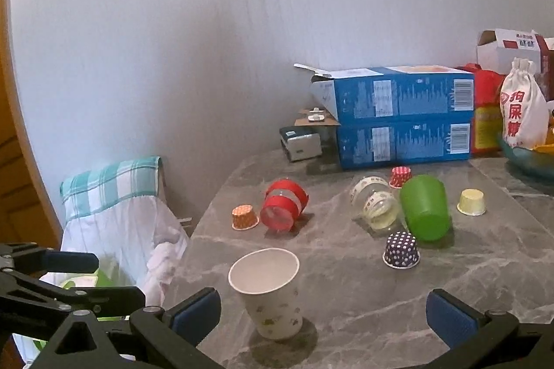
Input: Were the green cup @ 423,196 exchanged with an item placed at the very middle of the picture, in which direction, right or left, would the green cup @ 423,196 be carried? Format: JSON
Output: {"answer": "left"}
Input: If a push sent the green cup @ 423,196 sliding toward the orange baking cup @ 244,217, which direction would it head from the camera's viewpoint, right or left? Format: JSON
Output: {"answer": "left"}
